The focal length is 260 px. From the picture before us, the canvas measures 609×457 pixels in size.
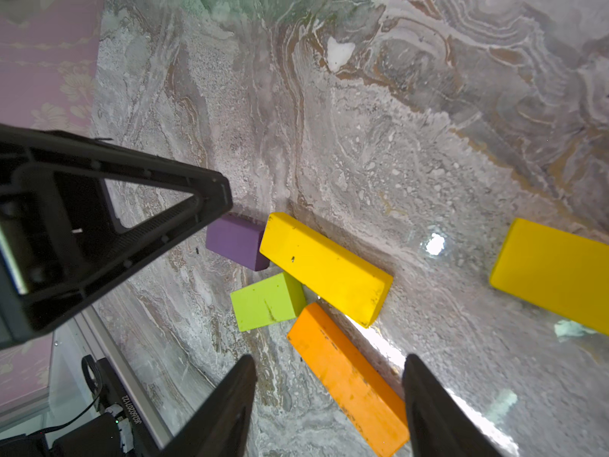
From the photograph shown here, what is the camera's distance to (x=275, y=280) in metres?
0.18

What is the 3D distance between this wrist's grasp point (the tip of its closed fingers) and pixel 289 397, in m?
0.13

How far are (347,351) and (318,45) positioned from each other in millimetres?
184

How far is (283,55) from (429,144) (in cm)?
12.3

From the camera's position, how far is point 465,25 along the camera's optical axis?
118 millimetres

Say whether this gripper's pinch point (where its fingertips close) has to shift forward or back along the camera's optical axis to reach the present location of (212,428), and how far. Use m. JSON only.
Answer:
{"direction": "back", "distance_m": 0.026}

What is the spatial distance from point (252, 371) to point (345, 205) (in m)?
0.10

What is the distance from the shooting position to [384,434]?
0.14 metres

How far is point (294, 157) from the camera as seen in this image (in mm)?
184

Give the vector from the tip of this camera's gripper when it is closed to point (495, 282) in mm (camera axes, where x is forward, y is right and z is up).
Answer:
(10, 75, 27)

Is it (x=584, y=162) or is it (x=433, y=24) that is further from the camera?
(x=433, y=24)

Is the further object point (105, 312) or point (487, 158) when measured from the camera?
point (105, 312)

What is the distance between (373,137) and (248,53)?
0.13 metres

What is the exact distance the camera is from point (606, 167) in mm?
93

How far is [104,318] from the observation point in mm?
402

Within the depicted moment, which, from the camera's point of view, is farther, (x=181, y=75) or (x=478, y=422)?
(x=181, y=75)

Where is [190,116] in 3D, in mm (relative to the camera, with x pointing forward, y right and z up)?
(254, -108, 100)

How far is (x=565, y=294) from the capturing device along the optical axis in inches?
3.63

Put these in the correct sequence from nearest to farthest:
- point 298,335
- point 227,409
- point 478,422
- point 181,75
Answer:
point 227,409
point 478,422
point 298,335
point 181,75

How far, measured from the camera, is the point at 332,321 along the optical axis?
0.17m

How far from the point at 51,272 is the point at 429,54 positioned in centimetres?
18.8

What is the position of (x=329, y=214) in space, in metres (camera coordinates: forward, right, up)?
(0.170, 0.018, 0.009)

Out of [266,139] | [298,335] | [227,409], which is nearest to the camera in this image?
[227,409]

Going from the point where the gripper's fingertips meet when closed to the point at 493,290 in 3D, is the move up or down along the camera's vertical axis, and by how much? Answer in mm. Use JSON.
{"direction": "up", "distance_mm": 21}

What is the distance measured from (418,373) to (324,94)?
0.506 ft

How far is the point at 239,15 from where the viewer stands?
0.21m

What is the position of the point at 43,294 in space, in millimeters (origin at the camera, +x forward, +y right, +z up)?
(96, -89, -21)
